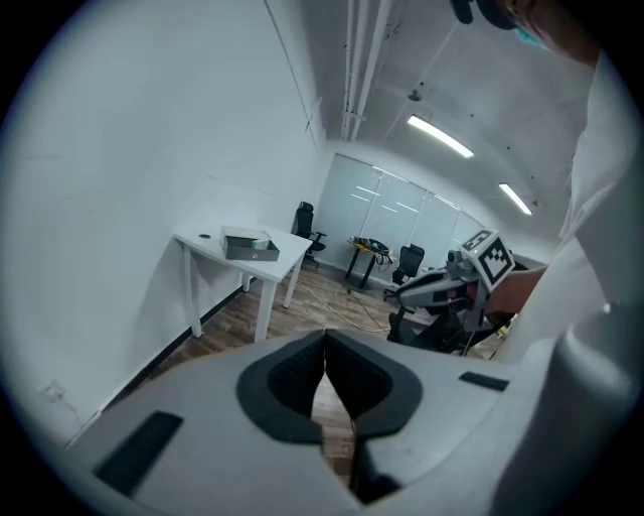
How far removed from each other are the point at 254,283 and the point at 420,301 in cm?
180.1

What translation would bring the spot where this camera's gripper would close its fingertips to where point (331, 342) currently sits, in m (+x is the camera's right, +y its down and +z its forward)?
(-0.001, 0.005, -0.014)

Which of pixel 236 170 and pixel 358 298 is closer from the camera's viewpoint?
pixel 236 170

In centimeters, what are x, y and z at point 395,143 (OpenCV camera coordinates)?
(154.1, -237.1, 254.2)

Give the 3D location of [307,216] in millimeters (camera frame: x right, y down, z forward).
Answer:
(-274, -782, 2809)

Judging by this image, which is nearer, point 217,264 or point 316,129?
point 217,264

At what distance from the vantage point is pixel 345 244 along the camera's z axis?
3.157 metres

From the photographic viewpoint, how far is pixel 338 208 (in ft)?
9.867

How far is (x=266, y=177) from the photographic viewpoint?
1227mm

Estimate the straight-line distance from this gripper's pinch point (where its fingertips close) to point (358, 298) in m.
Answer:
2.302

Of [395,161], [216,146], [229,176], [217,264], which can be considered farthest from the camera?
[395,161]

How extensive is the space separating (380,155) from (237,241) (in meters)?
3.249

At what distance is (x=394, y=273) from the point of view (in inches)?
101.07

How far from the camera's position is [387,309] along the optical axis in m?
2.223

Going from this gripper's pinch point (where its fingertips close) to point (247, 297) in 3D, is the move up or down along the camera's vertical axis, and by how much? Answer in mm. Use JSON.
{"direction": "down", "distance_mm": 361}

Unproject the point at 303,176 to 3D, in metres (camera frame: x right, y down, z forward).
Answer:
(-0.291, -1.269, 2.218)

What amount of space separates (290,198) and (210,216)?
139.7cm

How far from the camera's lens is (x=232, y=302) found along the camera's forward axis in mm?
1288

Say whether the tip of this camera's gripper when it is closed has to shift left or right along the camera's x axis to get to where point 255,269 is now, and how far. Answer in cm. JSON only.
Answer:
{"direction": "left", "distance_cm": 27.0}

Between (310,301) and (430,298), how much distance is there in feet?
5.497

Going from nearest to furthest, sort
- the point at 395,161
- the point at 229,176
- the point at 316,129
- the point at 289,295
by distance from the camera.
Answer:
the point at 229,176, the point at 289,295, the point at 316,129, the point at 395,161

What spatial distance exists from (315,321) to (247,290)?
2.604ft

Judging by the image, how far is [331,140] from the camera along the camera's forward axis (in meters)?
2.654

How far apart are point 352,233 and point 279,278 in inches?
106.82

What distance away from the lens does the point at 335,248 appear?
10.469 feet

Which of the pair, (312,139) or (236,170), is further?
(312,139)

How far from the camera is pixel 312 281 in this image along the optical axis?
228.3 centimetres
